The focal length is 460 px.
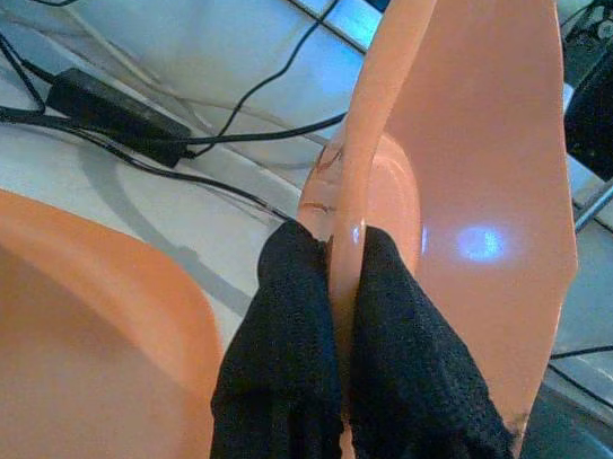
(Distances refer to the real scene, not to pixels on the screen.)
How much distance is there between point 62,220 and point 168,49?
314mm

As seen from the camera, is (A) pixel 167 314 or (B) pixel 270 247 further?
(A) pixel 167 314

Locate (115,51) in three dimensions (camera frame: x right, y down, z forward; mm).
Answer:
(-201, -187, 465)

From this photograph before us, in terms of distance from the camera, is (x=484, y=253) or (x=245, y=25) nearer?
(x=484, y=253)

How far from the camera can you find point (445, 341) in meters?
0.066

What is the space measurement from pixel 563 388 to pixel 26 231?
0.680 metres

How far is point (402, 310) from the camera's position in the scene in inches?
2.65

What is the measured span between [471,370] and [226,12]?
481 millimetres

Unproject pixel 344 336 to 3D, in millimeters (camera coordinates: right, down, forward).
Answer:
(6, 17, 74)

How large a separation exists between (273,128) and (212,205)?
0.386 ft

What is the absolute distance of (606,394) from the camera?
0.689 meters

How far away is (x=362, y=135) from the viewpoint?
75mm

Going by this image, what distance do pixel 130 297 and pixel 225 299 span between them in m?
0.105

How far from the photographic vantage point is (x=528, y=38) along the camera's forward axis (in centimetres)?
18.6

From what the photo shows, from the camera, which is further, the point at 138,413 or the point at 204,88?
the point at 204,88

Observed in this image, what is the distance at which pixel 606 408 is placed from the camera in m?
0.673

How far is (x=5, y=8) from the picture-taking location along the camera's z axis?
43.7 centimetres

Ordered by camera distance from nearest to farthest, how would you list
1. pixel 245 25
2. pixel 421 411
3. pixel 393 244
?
pixel 421 411, pixel 393 244, pixel 245 25

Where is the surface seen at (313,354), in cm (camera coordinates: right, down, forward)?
(0.1, 1.7, 6.1)

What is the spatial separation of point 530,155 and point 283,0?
0.340m

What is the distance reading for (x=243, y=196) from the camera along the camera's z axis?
0.502m

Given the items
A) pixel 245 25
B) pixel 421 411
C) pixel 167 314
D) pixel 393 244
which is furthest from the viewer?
pixel 245 25

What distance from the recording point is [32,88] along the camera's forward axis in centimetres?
42.3
